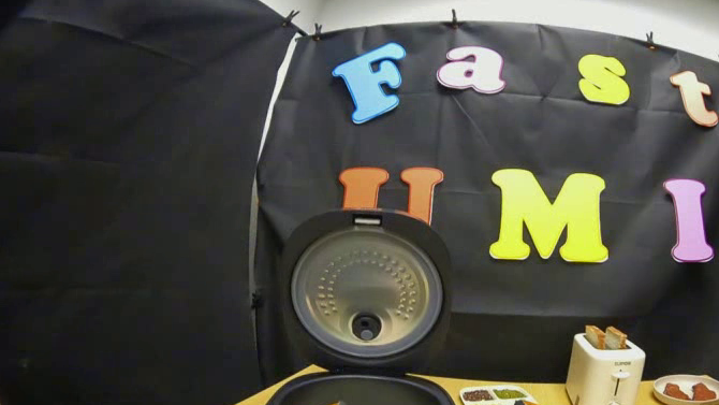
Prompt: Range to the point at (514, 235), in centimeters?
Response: 84.9cm

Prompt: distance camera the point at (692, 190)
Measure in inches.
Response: 25.6in

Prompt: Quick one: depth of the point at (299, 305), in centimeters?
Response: 42.5cm

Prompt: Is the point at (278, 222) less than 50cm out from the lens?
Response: no

